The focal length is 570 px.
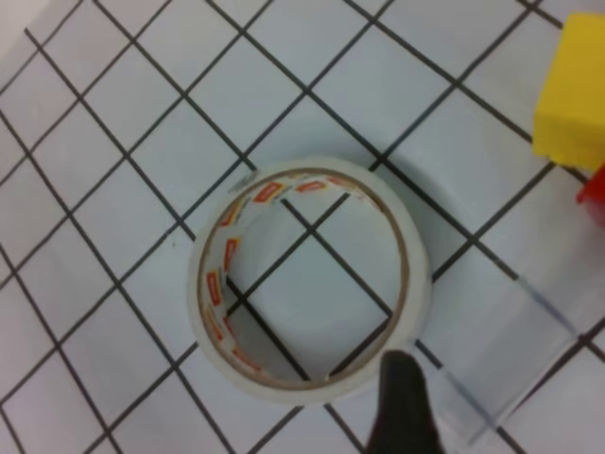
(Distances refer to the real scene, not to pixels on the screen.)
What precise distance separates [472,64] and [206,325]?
142 mm

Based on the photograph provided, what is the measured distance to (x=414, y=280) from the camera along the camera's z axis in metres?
0.193

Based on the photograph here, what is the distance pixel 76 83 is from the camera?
0.973 ft

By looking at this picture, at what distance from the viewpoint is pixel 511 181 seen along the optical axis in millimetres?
207

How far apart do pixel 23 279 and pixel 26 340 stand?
3.0 centimetres

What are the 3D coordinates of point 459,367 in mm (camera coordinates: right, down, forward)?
(57, 42, 198)

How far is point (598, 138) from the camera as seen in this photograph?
6.71 inches

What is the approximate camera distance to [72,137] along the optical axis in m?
0.289

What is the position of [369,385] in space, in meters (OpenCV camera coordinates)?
(0.027, 0.050, 0.205)

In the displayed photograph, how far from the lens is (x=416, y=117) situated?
22.6 centimetres

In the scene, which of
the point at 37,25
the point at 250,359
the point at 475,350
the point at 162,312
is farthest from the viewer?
the point at 37,25

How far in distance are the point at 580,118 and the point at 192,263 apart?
0.142 meters

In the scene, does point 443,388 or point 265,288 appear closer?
point 443,388

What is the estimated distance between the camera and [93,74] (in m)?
0.294

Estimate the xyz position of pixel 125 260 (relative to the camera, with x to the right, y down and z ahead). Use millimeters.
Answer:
(-75, 8, 260)

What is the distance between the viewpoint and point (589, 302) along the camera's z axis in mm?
189

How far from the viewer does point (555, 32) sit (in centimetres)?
21.4

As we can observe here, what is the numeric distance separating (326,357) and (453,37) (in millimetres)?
134

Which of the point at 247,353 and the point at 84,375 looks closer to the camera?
the point at 247,353

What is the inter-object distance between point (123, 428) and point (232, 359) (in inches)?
2.52

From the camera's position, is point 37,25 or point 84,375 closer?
point 84,375

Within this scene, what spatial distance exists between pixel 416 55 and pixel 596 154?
0.273 feet

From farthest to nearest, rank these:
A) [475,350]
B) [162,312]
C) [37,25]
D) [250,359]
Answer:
[37,25] > [162,312] > [250,359] > [475,350]
